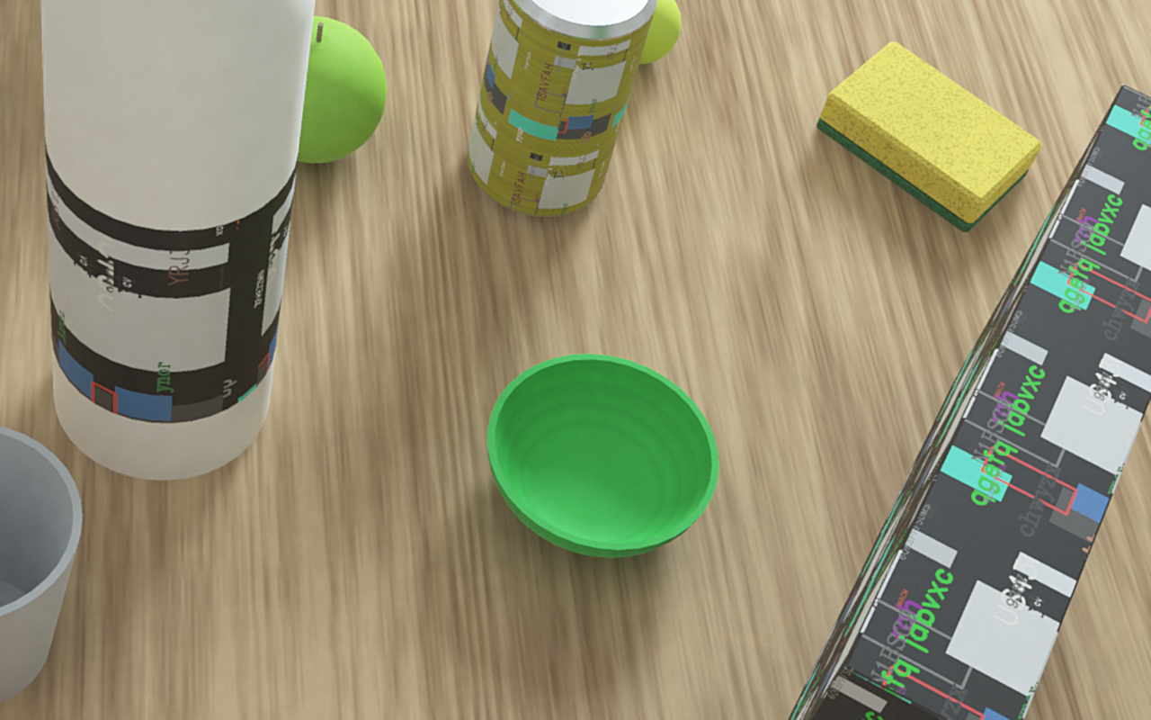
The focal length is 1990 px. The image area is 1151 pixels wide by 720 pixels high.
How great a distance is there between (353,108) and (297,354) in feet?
0.376

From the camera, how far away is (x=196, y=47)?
61.8cm

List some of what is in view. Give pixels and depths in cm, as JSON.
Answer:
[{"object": "bowl", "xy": [602, 454], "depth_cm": 84.4}]

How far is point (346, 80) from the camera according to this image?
876 millimetres

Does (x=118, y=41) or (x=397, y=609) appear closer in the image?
(x=118, y=41)

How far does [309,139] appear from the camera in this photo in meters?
0.882

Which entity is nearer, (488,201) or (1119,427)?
(1119,427)

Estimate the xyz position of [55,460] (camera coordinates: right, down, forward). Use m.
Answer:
(-0.183, 0.035, 0.699)

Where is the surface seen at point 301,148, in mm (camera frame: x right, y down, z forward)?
(-122, -94, 886)

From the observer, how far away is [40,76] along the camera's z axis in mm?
919

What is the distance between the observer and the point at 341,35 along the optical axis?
0.886m

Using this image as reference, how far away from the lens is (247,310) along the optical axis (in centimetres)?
73.6

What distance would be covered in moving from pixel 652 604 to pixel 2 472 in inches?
10.31

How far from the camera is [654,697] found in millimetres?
783

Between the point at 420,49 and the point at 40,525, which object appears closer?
the point at 40,525

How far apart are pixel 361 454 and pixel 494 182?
0.156 metres

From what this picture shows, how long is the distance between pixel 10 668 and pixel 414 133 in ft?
1.125

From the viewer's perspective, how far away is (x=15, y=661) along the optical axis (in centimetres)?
70.3
